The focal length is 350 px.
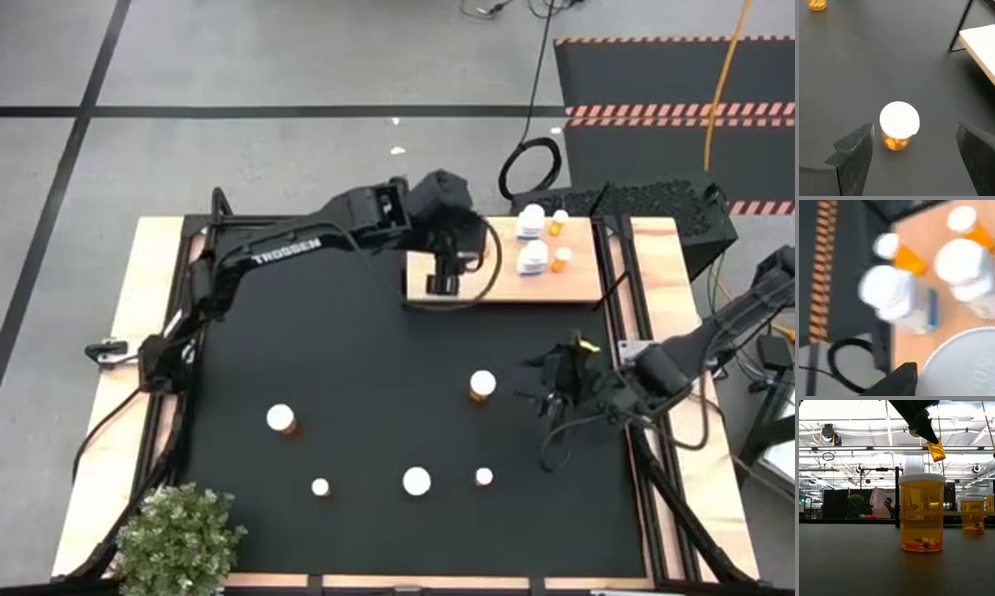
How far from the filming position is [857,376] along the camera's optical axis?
158.1 centimetres

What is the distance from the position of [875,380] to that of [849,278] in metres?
0.582

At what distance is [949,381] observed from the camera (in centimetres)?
9.4

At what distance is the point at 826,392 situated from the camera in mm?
1719

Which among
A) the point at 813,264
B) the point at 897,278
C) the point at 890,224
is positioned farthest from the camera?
the point at 813,264

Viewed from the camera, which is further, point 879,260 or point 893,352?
point 879,260

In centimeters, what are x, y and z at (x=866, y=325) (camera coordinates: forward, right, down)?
(166.2, -13.8, 13.2)

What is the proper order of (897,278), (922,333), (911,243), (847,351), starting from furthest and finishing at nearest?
(847,351) > (911,243) > (922,333) > (897,278)

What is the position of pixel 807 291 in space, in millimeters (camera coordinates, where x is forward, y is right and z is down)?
(2037, -485, -30)

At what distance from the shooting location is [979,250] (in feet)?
0.912

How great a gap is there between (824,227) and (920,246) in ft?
5.954

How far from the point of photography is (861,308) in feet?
5.638

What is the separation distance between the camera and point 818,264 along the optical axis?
2.059 meters

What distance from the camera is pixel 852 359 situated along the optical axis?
1631 mm

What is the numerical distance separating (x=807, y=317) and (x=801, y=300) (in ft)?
0.433

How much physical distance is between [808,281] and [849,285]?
0.344 meters

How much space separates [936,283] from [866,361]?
1.239m

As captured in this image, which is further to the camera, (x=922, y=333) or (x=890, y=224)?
(x=890, y=224)

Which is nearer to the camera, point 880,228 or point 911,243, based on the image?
point 911,243

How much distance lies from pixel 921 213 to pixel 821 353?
4.886 ft

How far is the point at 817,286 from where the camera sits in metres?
1.990

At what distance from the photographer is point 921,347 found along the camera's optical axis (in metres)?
0.373

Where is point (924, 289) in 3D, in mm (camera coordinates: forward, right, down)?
(356, 29, -8)
